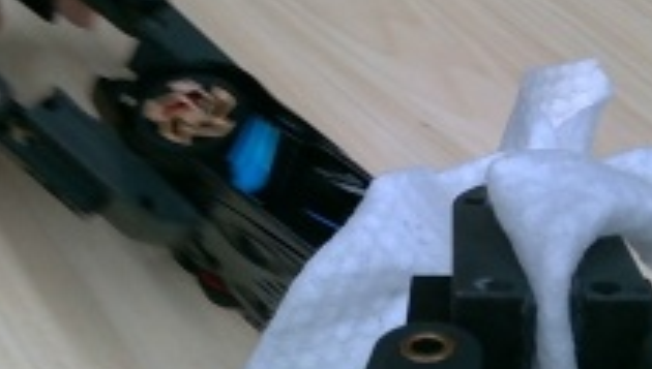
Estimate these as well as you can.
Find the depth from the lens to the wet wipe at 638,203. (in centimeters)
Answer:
8.6 centimeters
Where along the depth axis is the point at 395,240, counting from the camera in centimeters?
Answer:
9.3 centimeters
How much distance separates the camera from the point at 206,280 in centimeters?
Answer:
18.3 centimeters
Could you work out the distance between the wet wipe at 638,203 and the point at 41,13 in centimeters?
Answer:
17.5 centimeters
